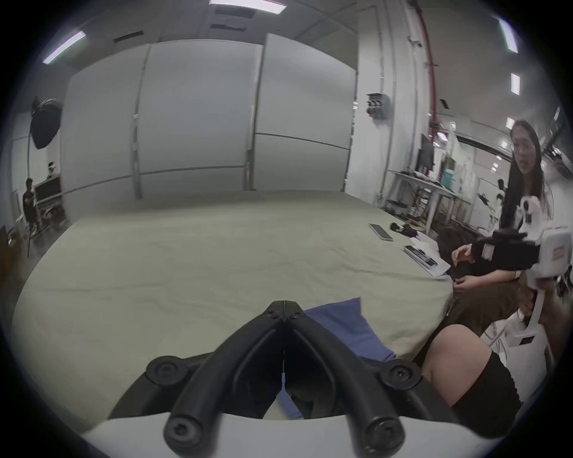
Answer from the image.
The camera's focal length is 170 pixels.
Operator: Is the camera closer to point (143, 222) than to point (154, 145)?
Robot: Yep.
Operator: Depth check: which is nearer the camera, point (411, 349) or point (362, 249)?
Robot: Point (411, 349).
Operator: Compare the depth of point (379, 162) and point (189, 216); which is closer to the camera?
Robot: Point (189, 216).
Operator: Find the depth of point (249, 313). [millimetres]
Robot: Around 321 mm.
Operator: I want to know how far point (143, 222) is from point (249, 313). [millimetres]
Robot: Around 734 mm.
